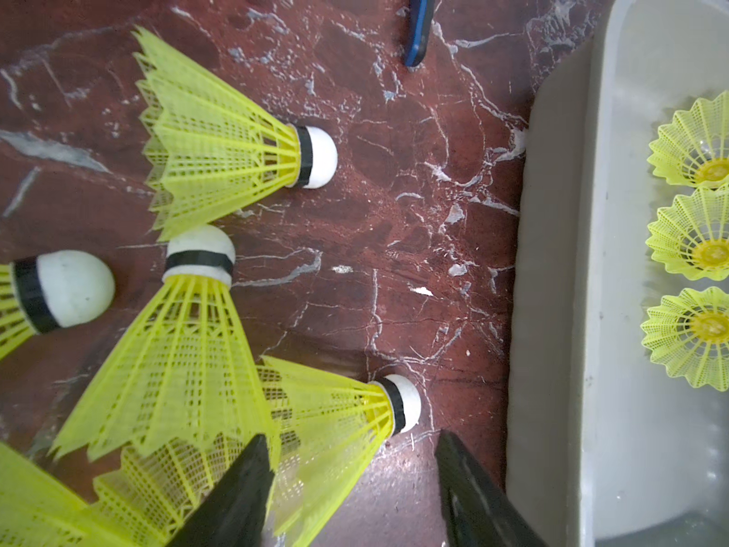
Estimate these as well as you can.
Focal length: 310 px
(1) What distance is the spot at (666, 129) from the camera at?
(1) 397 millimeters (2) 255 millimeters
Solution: 2
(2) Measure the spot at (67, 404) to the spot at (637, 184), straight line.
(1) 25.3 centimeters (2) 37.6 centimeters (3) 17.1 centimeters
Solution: 2
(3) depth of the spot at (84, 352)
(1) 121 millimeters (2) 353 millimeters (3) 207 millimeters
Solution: 1
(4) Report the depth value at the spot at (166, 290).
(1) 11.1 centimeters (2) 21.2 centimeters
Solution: 1
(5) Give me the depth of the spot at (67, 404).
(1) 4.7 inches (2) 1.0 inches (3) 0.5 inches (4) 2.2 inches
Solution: 1
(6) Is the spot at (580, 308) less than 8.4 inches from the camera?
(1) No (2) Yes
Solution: 2
